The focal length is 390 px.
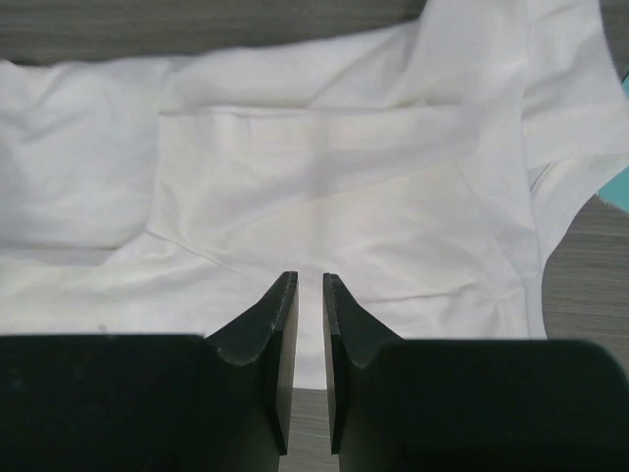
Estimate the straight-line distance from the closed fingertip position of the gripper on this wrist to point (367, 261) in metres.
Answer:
0.099

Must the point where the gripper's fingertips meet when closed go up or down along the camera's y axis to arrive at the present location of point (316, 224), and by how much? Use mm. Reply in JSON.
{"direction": "up", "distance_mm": 25}

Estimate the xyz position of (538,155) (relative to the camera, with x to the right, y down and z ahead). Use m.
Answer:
(0.124, -0.044, 0.213)

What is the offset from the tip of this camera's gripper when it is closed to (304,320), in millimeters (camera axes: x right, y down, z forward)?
(-5, 38, 104)

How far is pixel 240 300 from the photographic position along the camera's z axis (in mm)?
255

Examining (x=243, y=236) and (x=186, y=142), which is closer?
(x=186, y=142)

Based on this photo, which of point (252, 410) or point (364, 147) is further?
point (364, 147)

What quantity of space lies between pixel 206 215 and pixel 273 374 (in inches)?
7.31

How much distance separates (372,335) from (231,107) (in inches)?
6.84

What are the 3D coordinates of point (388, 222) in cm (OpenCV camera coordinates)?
(4.4, -0.8, 23.4)

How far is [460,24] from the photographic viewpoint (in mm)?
201

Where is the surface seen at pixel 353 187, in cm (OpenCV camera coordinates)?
(2.2, -2.9, 23.1)

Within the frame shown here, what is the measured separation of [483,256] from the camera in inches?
9.11

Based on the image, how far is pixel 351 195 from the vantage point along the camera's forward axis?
0.232m

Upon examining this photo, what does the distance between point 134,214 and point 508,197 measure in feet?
0.759

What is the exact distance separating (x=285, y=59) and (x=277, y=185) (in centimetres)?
7.1

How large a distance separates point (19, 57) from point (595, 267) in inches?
14.69

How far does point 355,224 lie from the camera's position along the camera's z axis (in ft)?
0.776

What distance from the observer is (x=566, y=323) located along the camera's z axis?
9.29 inches

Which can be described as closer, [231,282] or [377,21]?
[377,21]

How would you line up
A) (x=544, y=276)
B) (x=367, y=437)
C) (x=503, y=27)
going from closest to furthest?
(x=367, y=437) < (x=503, y=27) < (x=544, y=276)

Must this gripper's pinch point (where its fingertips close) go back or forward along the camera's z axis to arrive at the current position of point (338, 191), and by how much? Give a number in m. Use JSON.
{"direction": "forward", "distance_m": 0.083}

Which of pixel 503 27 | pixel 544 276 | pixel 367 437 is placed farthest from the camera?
pixel 544 276

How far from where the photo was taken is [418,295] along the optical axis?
0.800ft

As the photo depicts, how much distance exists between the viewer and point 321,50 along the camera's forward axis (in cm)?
21.3

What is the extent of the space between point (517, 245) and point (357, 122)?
119 millimetres

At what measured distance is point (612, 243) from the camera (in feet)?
0.722
